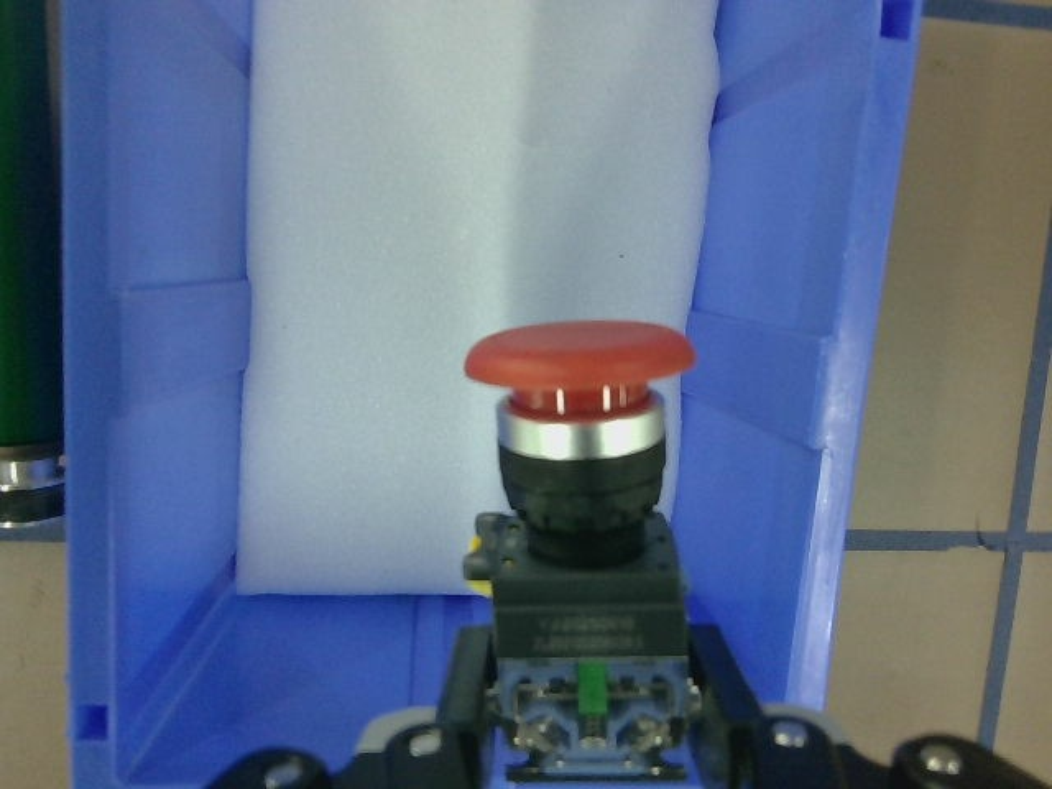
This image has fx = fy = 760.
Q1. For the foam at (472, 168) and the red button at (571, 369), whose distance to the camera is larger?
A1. The foam.

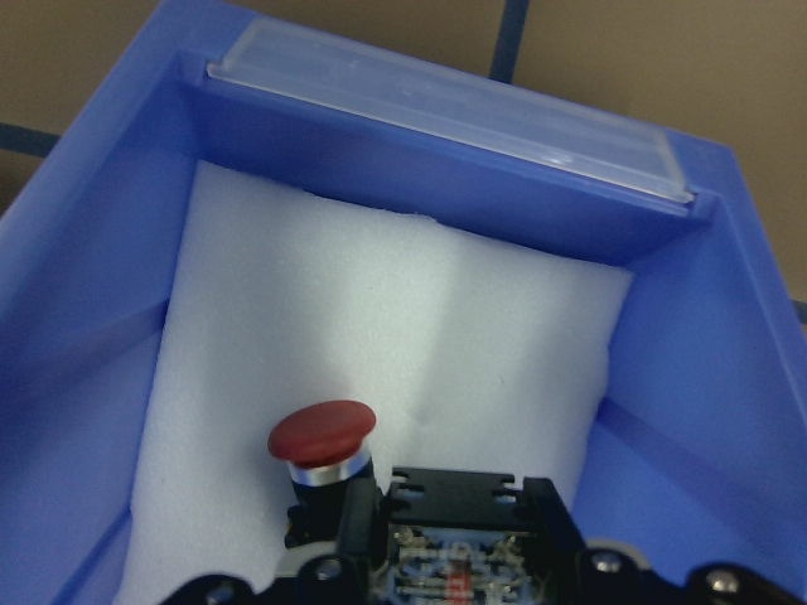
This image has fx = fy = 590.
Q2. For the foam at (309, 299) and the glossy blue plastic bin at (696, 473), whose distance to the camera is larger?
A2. The foam.

